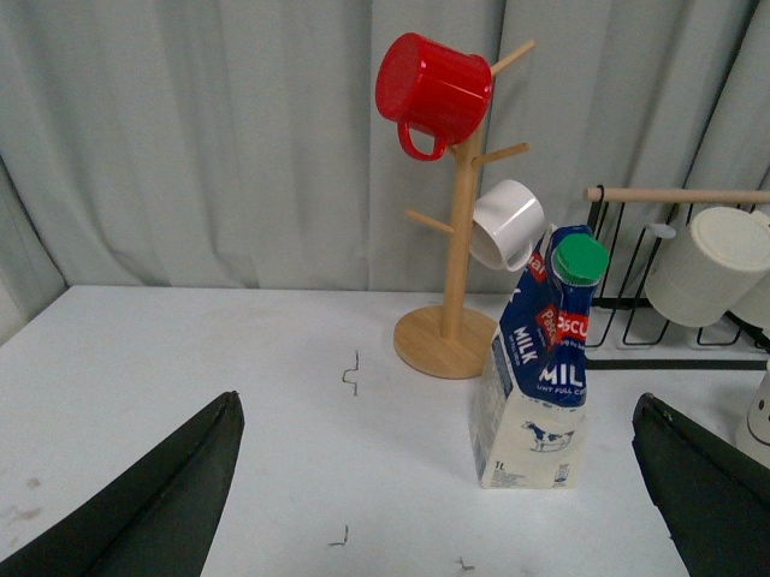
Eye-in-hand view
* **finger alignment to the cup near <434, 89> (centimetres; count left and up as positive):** [-3, 2]
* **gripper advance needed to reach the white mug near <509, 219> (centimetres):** 36
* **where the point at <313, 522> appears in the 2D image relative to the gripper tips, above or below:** below
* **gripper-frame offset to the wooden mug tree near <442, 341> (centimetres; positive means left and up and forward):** [-5, -24, 35]
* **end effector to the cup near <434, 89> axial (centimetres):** 30
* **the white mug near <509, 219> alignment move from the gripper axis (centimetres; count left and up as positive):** [-11, -10]
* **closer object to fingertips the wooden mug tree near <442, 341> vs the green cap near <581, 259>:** green cap
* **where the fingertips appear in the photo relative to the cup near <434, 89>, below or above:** below
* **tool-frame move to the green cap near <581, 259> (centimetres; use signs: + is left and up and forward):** [-11, -5, 18]
